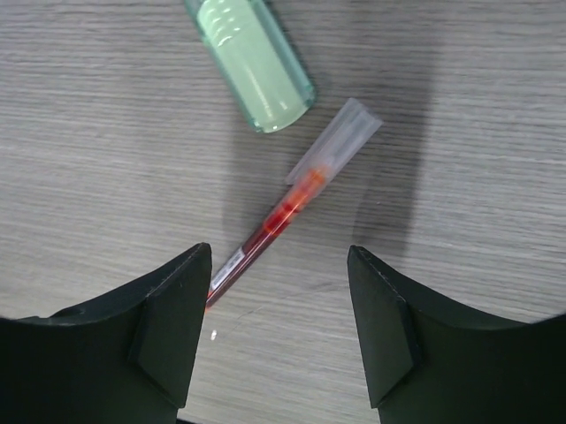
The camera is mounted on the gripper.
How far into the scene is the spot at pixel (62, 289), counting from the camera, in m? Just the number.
0.221
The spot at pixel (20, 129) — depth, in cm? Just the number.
17.2
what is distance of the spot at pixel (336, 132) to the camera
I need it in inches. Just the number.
5.2
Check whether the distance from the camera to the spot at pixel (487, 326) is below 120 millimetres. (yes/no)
Yes.
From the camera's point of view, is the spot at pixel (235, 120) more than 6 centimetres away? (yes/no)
Yes.
